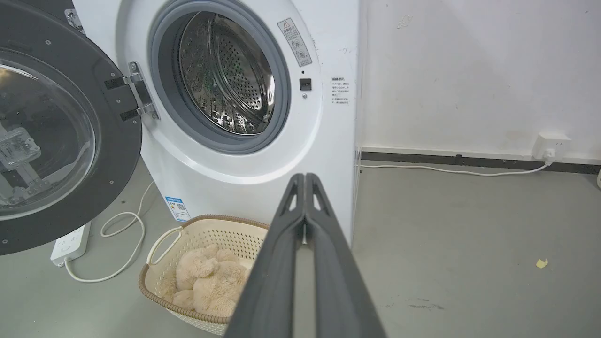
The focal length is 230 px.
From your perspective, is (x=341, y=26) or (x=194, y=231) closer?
(x=341, y=26)

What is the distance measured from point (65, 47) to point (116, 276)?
0.63m

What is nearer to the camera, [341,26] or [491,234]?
[341,26]

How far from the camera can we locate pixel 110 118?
0.51 metres

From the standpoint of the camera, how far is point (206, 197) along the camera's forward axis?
68.5 centimetres

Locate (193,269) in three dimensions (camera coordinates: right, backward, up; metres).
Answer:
(-0.245, -0.533, -0.243)

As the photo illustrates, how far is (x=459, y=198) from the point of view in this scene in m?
0.81

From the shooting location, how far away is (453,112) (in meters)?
0.86

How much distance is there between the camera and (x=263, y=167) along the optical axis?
1.890 feet

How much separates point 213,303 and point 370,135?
2.759 feet

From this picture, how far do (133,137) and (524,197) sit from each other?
4.010 feet

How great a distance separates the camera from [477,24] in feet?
2.31

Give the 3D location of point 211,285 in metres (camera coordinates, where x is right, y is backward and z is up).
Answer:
(-0.192, -0.507, -0.267)

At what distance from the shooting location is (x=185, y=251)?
2.022 ft

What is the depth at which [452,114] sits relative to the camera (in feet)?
2.86

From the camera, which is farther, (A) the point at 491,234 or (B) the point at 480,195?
(B) the point at 480,195

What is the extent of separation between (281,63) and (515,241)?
0.80m
